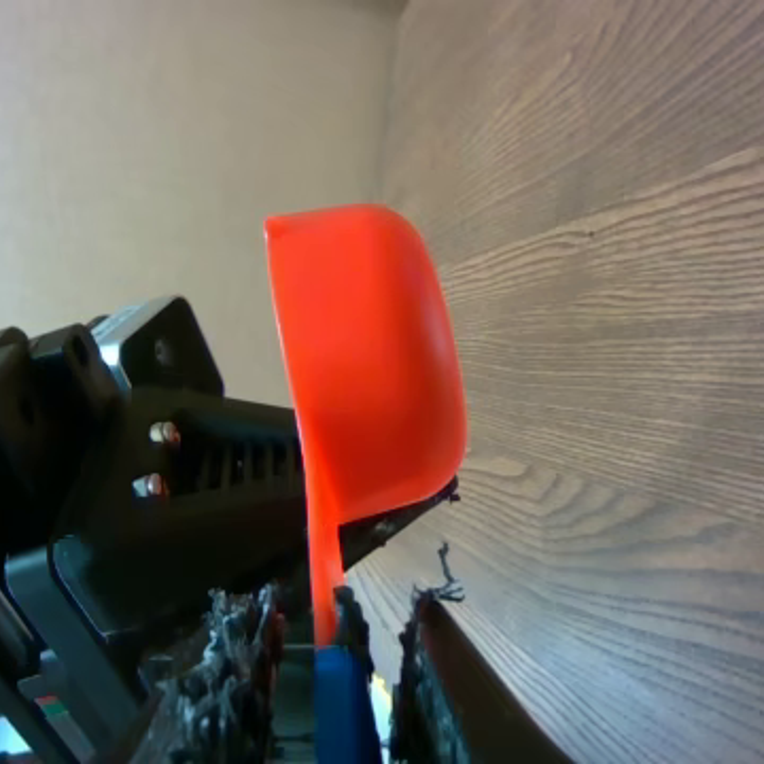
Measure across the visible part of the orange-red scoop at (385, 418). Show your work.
Real size ~ 2.9 cm
Edges: (300, 430), (462, 409)
Size in pixels = sqrt((462 - 300)**2 + (430 - 409)**2) = 163 px
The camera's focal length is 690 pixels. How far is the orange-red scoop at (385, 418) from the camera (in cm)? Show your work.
Distance from the camera = focal length * real size / size in pixels = 690 * 2.9 / 163 = 12.3 cm
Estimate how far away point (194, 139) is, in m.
0.83
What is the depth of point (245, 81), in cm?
84.9
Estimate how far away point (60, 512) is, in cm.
13.0
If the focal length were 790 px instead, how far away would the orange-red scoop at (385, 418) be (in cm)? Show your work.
Distance from the camera = focal length * real size / size in pixels = 790 * 2.9 / 163 = 14.1 cm
